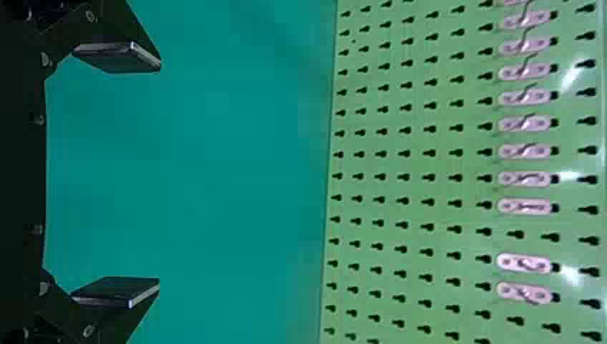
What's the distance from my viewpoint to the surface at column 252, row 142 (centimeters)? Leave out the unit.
51.8
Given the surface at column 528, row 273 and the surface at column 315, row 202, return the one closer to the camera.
surface at column 528, row 273
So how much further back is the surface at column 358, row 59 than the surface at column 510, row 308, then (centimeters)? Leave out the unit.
18.8
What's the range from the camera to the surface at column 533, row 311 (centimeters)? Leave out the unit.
52.9
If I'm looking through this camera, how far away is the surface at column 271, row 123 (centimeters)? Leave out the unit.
55.3
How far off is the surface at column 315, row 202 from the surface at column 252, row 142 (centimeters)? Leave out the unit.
23.6
